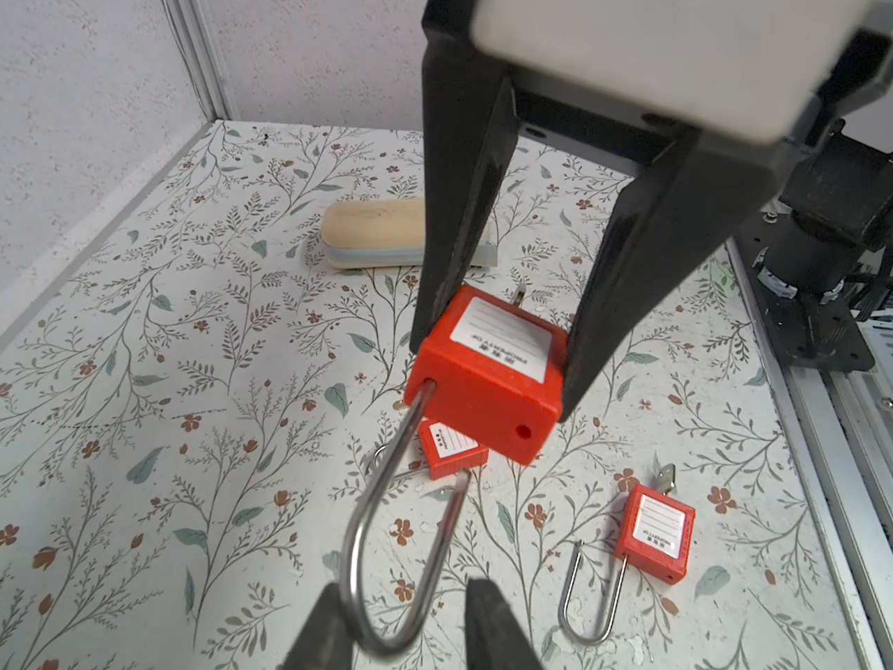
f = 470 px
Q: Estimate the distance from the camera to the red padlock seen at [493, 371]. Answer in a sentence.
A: The red padlock seen at [493, 371] sits 11.9 centimetres from the camera.
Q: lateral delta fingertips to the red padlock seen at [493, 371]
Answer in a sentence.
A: The left-right offset of the red padlock seen at [493, 371] with respect to the end effector is 2.3 centimetres right.
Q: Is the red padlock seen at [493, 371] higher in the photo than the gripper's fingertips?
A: Yes.
